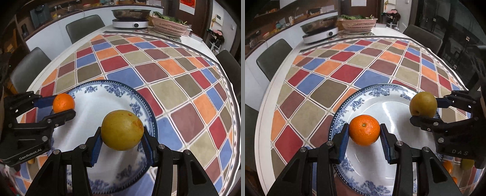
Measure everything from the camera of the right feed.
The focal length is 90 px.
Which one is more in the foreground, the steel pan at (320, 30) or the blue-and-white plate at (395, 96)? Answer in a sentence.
When the steel pan at (320, 30) and the blue-and-white plate at (395, 96) are compared by distance to the camera, the closer is the blue-and-white plate.
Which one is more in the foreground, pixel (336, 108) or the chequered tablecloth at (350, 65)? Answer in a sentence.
When pixel (336, 108) and the chequered tablecloth at (350, 65) are compared by distance to the camera, the closer is pixel (336, 108).
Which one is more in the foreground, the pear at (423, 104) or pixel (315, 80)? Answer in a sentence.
When the pear at (423, 104) and pixel (315, 80) are compared by distance to the camera, the closer is the pear at (423, 104).
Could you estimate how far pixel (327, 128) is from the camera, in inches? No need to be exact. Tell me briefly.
Pixel (327, 128) lies at roughly 6 in from the camera.
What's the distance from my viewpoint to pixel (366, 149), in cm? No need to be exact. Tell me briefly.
Pixel (366, 149) lies at roughly 13 cm from the camera.
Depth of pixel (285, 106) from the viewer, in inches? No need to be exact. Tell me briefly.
The distance from the camera to pixel (285, 106) is 7 in.
